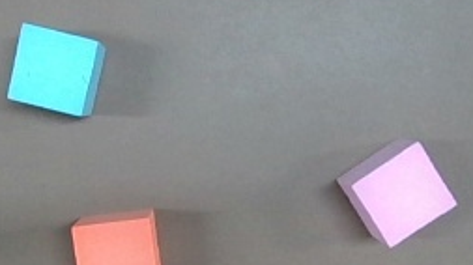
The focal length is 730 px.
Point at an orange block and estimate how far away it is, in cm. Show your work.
Position in the image: (118, 264)
Opposite edges: (77, 260), (158, 249)
Span in pixels = sqrt((158 - 77)**2 + (260 - 249)**2) = 82 px
Physical span ~ 6.4 cm
Depth = focal length * physical span / span in pixels = 730 * 6.4 / 82 = 57.0 cm
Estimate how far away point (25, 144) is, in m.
0.614
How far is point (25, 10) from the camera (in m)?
0.601
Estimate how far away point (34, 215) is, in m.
0.620
